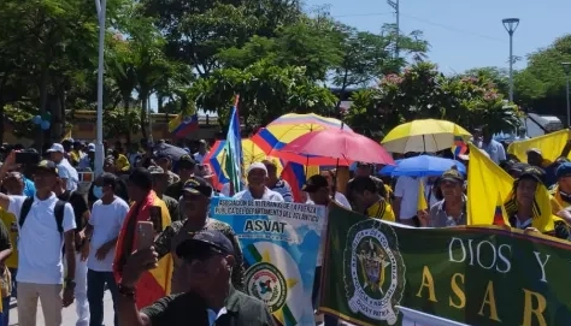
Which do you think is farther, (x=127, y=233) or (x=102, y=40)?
(x=102, y=40)

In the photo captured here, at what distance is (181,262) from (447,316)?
304cm

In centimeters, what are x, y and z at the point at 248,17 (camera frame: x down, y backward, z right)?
(-735, -4223, -184)

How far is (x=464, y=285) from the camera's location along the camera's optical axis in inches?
236

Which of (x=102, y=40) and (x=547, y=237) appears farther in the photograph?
(x=102, y=40)

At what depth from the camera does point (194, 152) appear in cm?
2099

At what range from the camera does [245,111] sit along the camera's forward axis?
934 inches

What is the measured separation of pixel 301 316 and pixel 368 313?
64 cm

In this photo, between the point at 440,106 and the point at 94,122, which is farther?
the point at 94,122

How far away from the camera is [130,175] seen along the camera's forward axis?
7.10 m

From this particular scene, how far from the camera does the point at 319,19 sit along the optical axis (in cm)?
4370

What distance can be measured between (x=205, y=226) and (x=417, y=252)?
1.69 meters

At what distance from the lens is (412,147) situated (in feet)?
48.2

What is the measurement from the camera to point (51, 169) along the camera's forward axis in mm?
6738

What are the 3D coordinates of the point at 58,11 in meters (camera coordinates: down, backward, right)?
(-3.74, -20.28, -5.60)

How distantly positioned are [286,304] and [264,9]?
38536 mm

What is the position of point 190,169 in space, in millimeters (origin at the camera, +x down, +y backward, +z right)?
(67, -9212, -1037)

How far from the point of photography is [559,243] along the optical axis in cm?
535

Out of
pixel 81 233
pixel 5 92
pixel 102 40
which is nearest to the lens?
pixel 81 233

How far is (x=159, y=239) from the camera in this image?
6287 millimetres

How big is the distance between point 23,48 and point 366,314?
16.4 metres

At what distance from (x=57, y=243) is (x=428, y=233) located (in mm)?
2879

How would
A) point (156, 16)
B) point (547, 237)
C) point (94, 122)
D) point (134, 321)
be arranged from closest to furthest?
point (134, 321) < point (547, 237) < point (94, 122) < point (156, 16)
